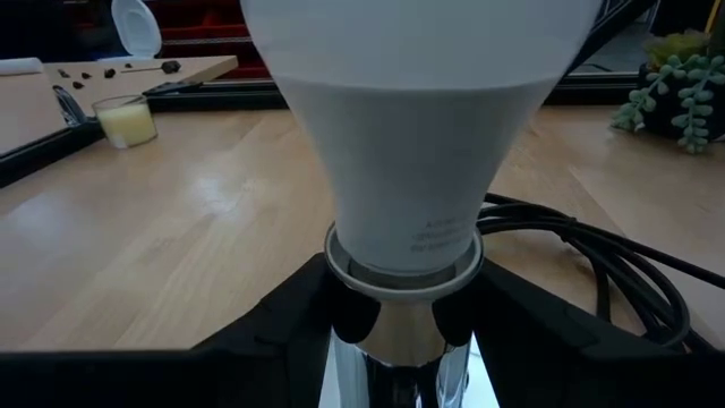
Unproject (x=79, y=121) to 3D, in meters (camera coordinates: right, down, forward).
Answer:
(-0.310, -0.093, 0.394)

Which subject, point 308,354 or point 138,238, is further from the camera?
point 138,238

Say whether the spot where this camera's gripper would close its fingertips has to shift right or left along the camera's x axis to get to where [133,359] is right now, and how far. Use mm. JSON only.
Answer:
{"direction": "left", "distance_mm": 33}

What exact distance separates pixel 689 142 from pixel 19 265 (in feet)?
1.690

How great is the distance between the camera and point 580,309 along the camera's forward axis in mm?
71

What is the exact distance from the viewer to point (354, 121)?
5.8 centimetres

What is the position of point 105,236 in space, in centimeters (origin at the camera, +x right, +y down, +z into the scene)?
(-17.3, 1.9, 24.2)

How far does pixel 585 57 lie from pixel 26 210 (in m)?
0.594

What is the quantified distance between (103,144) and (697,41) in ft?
1.964

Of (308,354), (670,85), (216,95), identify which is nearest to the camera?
(308,354)

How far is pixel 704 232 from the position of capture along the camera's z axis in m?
0.224

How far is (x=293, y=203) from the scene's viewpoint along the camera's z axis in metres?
0.273

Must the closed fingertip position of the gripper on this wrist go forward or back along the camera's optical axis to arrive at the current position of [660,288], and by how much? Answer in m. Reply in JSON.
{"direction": "forward", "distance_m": 0.041}

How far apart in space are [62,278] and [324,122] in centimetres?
22.7

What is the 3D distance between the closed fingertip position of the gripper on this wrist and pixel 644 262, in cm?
12.3

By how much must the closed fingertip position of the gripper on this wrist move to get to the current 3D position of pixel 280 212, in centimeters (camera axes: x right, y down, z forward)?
(-7.1, -1.6, 15.2)

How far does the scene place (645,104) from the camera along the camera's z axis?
35.3 centimetres

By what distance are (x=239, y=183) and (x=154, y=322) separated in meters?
0.149

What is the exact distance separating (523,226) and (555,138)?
0.223 metres

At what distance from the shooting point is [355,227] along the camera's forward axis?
76mm

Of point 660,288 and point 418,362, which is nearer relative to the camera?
point 418,362

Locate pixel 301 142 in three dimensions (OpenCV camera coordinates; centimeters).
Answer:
(-6.7, -6.8, 38.3)

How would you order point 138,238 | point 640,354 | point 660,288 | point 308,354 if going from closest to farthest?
point 640,354, point 308,354, point 660,288, point 138,238

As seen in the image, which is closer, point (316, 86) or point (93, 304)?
point (316, 86)

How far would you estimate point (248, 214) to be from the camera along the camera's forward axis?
25.9cm

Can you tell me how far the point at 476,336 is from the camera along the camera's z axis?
0.314 feet

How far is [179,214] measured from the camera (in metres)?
0.262
